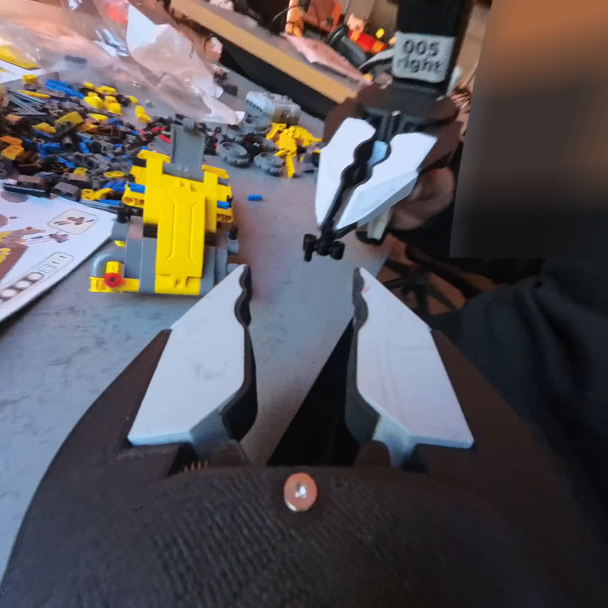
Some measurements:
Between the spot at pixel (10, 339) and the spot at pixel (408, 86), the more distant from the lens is the spot at pixel (408, 86).
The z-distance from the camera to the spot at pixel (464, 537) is 4.6 cm.
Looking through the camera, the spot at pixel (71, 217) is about 19.4 cm away.
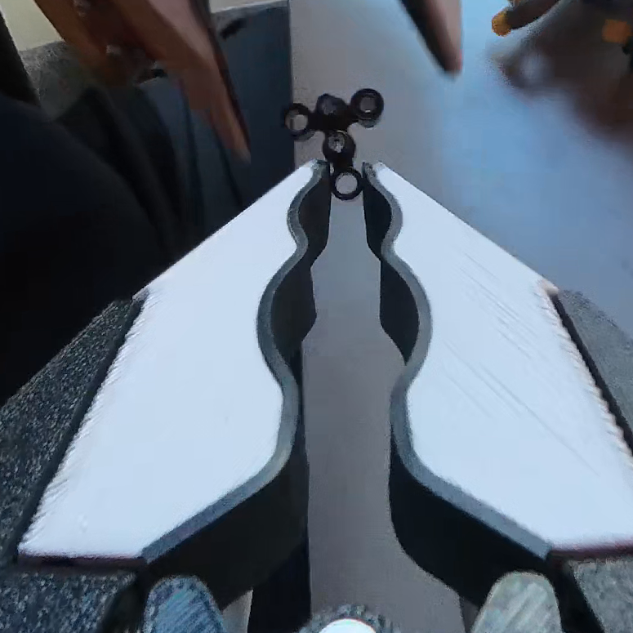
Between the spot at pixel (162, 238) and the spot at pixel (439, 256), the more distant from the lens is the spot at pixel (162, 238).
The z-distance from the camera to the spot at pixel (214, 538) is 6.9 cm.
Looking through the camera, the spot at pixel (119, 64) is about 112.8 cm away.
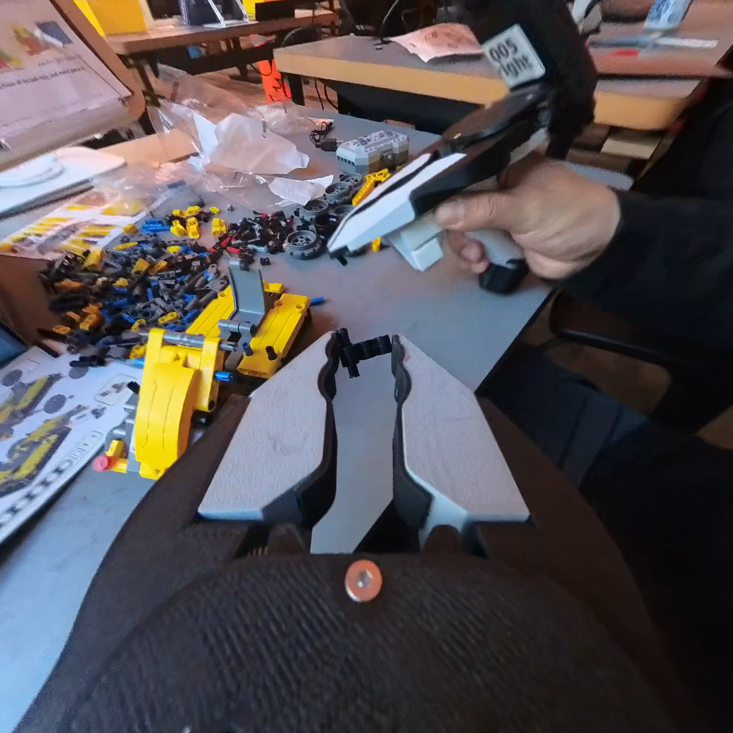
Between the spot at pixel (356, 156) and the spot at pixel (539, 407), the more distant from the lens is the spot at pixel (356, 156).
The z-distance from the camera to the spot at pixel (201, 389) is 16.0 cm.
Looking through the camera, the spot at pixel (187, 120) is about 37.7 cm away.
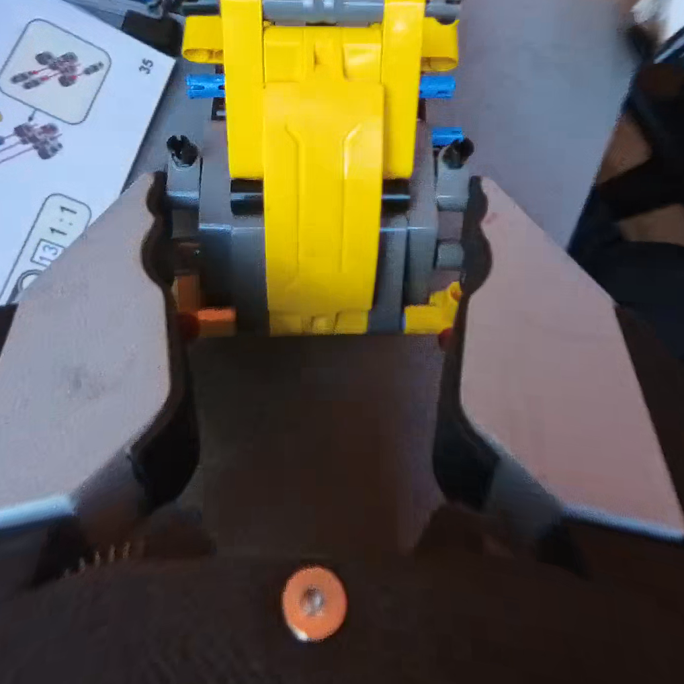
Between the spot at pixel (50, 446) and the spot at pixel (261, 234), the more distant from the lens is the spot at pixel (261, 234).
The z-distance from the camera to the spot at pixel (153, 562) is 5.9 cm.
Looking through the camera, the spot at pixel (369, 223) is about 11.1 cm away.
